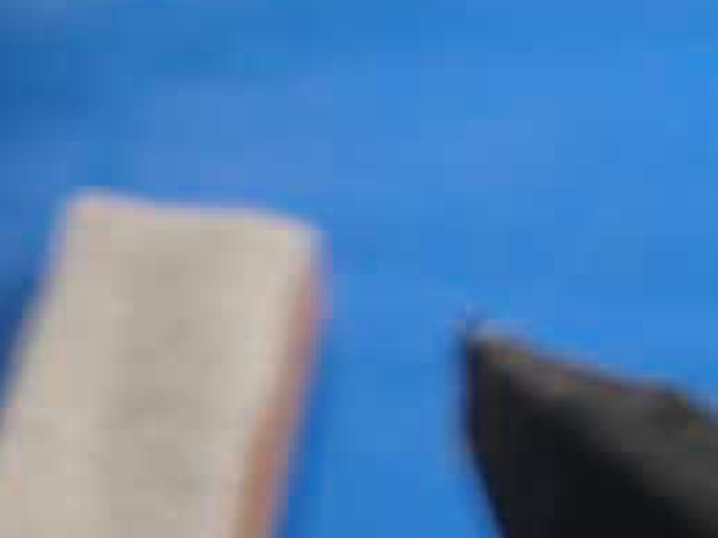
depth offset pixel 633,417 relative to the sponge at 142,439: -19.9 centimeters.
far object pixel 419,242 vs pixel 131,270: Pixel 419,242.
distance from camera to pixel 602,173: 42.8 centimeters.
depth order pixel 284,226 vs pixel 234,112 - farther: Pixel 234,112.
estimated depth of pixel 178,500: 32.4 centimeters.
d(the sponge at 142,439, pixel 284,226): 5.9 centimeters.
